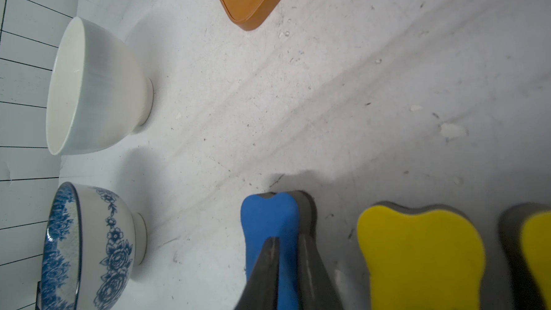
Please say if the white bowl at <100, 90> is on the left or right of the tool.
left
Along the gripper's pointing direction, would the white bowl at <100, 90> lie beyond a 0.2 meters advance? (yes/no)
No
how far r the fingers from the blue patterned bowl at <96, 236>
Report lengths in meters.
0.157
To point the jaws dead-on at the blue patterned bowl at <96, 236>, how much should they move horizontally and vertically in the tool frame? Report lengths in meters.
left by 0.143, down by 0.048
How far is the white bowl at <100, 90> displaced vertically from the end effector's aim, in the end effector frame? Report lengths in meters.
up by 0.038
